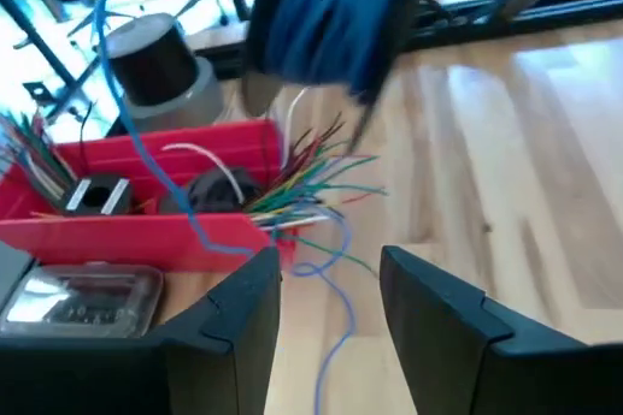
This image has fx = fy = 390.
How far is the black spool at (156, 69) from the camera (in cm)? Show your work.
Actual size ~ 11.3 cm
Edges: (131, 22), (172, 98)
Size in the image = sqrt((172 - 131)**2 + (98 - 22)**2) = 86 px
Distance = focal length * actual size / size in the image = 390 * 11.3 / 86 = 51.2 cm
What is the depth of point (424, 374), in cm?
7.7
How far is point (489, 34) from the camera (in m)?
0.487
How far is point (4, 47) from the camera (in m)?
3.161
